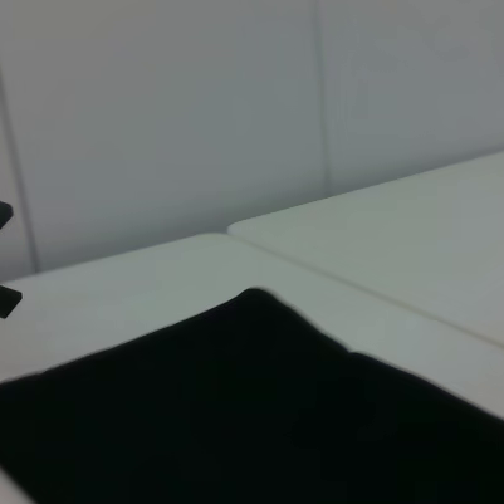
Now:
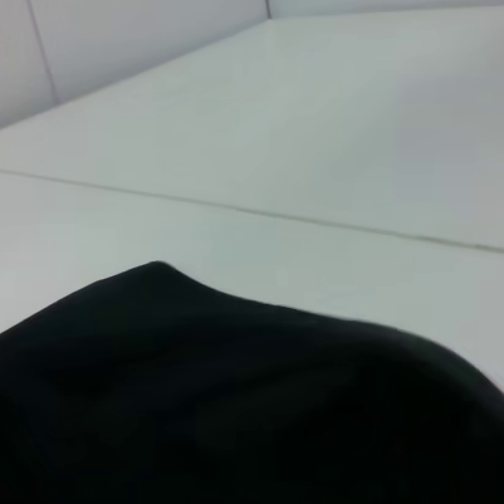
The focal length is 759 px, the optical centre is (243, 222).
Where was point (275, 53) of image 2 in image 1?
out of view
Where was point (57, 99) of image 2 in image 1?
[327, 190]
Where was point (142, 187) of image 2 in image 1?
[405, 301]
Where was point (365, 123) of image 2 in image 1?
out of view
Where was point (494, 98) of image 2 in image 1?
out of view
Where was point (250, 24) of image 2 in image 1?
out of view
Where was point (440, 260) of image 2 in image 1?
out of view
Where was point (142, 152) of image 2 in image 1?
[406, 263]
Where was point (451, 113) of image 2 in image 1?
out of view
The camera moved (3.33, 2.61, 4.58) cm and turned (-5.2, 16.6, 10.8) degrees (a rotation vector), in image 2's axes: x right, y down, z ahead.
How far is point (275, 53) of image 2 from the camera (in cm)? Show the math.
Same point in image 1: out of view, so can't triangulate
Estimated depth ≈ 97.8 cm
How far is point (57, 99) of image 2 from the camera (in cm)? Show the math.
Same point in image 1: (327, 190)
Lens distortion: small
With the camera's turn undone = (327, 190) rotated by (5.2, -16.6, -10.8) degrees = (92, 125)
Parallax in x = 92 - 57 = 35 px
Pixels from centre = 92 - 243 = -151 px
Depth = (focal length * move right - pixels from centre * move ahead) / parallax = (759 * 3.33 - (-151) * 4.58) / 35 = (2527.47 - (-691.58)) / 35 = 3219.05 / 35 = 92.0 cm
